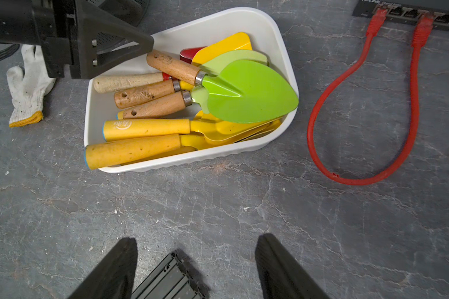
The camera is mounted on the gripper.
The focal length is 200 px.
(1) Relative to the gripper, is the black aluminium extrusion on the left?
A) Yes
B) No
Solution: A
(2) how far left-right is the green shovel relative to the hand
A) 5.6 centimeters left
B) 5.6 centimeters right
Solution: B
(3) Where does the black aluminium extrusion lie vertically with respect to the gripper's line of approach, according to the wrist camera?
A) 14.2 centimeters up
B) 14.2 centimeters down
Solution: B
